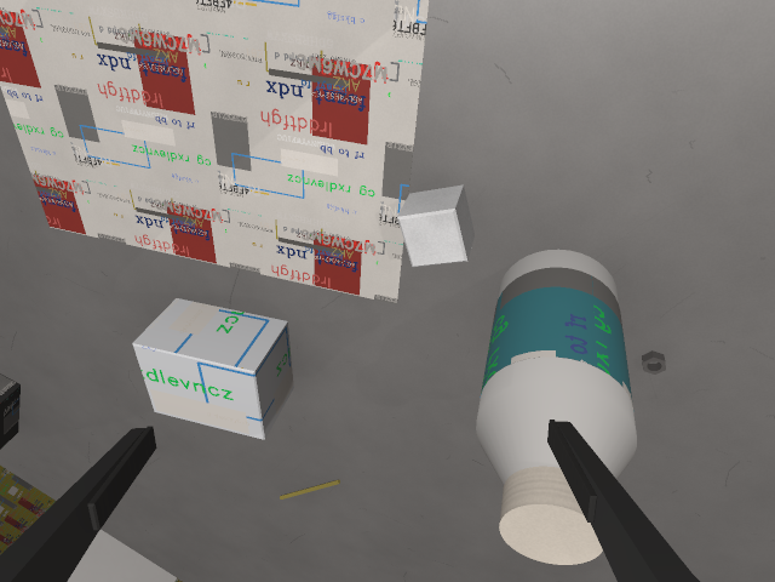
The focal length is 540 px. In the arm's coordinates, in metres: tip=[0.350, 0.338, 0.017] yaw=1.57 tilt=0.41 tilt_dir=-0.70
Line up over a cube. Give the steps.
Cube: pixel (437, 227)
Spot straight below the gripper: (432, 232)
Gap right in the picture ≈ 0.002 m
Gap up in the picture ≈ 0.002 m
Picture right, in the arm's axes = (cos(yaw), sin(yaw)) = (cos(1.57), sin(1.57)) = (0.001, 1.000)
Picture up, in the arm's axes = (-sin(yaw), cos(yaw)) = (-1.000, 0.001)
Move = gap right * picture right + gap up * picture up = 0.002 * (0.001, 1.000) + 0.002 * (-1.000, 0.001) = (-0.002, 0.002) m
New position = tip + move = (0.350, 0.338) + (-0.002, 0.002) = (0.348, 0.340) m
Length of the move = sqrt((-0.002)^2 + 0.002^2) = 0.003 m
Lined up to begin with (within 0.02 m)? 0.003 < 0.02, so yes
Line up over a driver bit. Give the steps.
Driver bit: pixel (310, 489)
Spot straight below the gripper: (432, 232)
Gap right in the picture ≈ -0.089 m
Gap up in the picture ≈ -0.241 m
Picture right, in the arm's axes = (cos(yaw), sin(yaw)) = (cos(1.57), sin(1.57)) = (0.001, 1.000)
Picture up, in the arm's axes = (-sin(yaw), cos(yaw)) = (-1.000, 0.001)
Move = gap right * picture right + gap up * picture up = -0.089 * (0.001, 1.000) + (-0.241) * (-1.000, 0.001) = (0.241, -0.089) m
New position = tip + move = (0.350, 0.338) + (0.241, -0.089) = (0.591, 0.249) m
Length of the move = sqrt(0.241^2 + (-0.089)^2) = 0.257 m
Lined up to begin with (within 0.02 m)? 0.257 >= 0.02, so no
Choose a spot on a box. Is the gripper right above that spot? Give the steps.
Box: pixel (217, 366)
Spot straight below the gripper: (432, 232)
Gap right in the picture ≈ -0.107 m
Gap up in the picture ≈ -0.083 m
Picture right, in the arm's axes = (cos(yaw), sin(yaw)) = (cos(1.57), sin(1.57)) = (0.001, 1.000)
Picture up, in the arm's axes = (-sin(yaw), cos(yaw)) = (-1.000, 0.001)
Move = gap right * picture right + gap up * picture up = -0.107 * (0.001, 1.000) + (-0.083) * (-1.000, 0.001) = (0.083, -0.107) m
New position = tip + move = (0.350, 0.338) + (0.083, -0.107) = (0.433, 0.231) m
Length of the move = sqrt(0.083^2 + (-0.107)^2) = 0.135 m
Lined up (within 0.02 m)? 0.135 >= 0.02, so no
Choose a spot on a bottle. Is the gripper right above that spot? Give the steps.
Bottle: pixel (557, 378)
Spot straight below the gripper: (432, 232)
Gap right in the picture ≈ 0.053 m
Gap up in the picture ≈ -0.016 m
Picture right, in the arm's axes = (cos(yaw), sin(yaw)) = (cos(1.57), sin(1.57)) = (0.001, 1.000)
Picture up, in the arm's axes = (-sin(yaw), cos(yaw)) = (-1.000, 0.001)
Move = gap right * picture right + gap up * picture up = 0.053 * (0.001, 1.000) + (-0.016) * (-1.000, 0.001) = (0.016, 0.053) m
New position = tip + move = (0.350, 0.338) + (0.016, 0.053) = (0.366, 0.391) m
Length of the move = sqrt(0.016^2 + 0.053^2) = 0.055 m
Lined up (within 0.02 m)? 0.055 >= 0.02, so no
